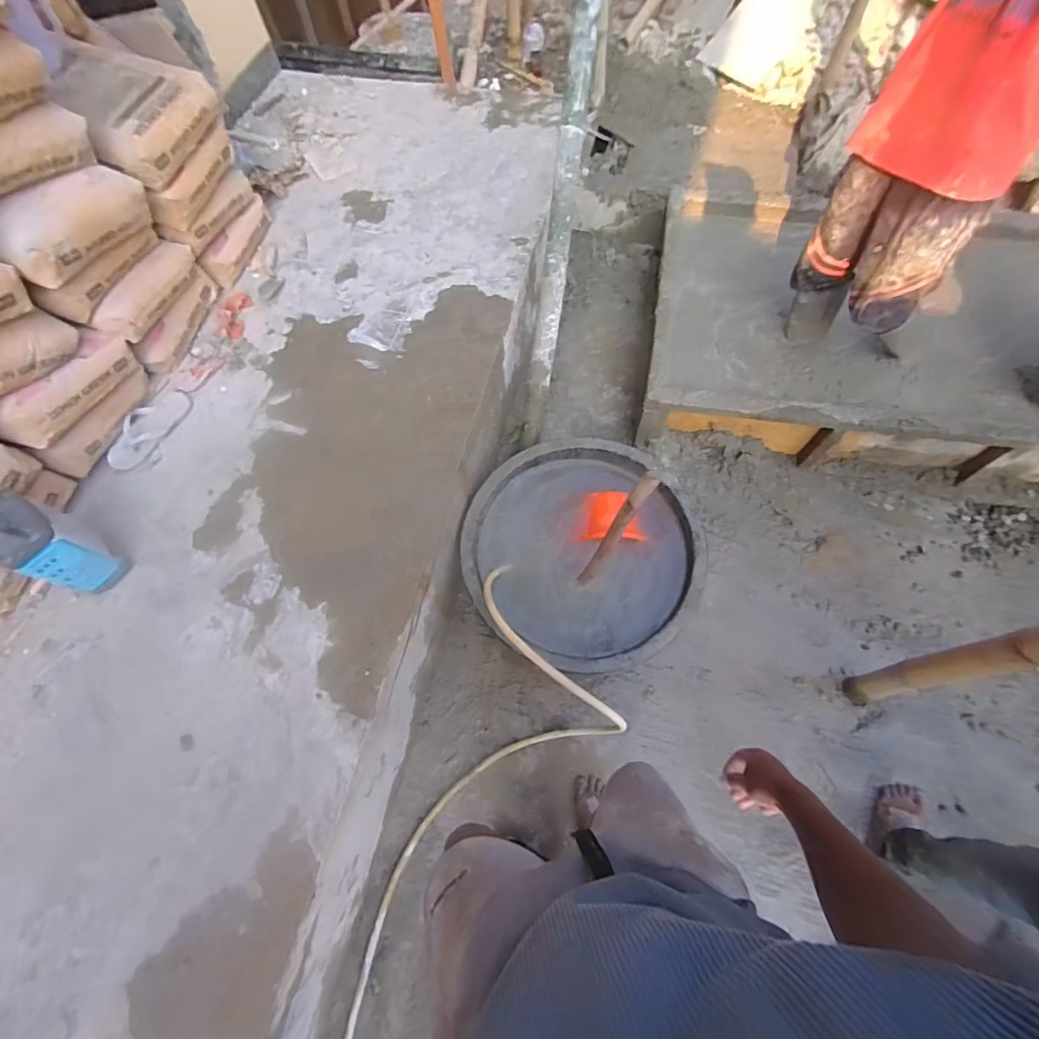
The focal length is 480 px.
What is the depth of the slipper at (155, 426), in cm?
137.4
